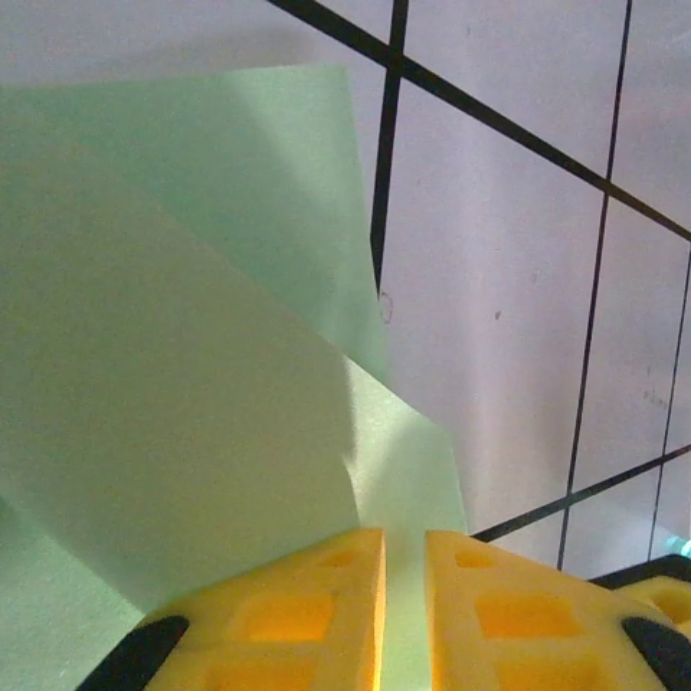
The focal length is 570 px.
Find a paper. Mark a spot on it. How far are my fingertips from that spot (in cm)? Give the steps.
Where the fingertips would meet: pixel (403, 556), depth: about 9.4 cm
Paper: pixel (130, 389), depth: about 7.0 cm
Forward = object depth - fingertip depth = 7.0 - 9.4 = -2.4 cm
Right of the fingertips: about -3.4 cm
Down from the fingertips: about -2.9 cm
Total distance = sqrt(forward^2 + right^2 + down^2) = sqrt((-2.4)^2 + (-3.4)^2 + (-2.9)^2) = 5.1 cm
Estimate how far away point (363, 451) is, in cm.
10.1
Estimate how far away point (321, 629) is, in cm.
7.2
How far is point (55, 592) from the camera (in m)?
0.07
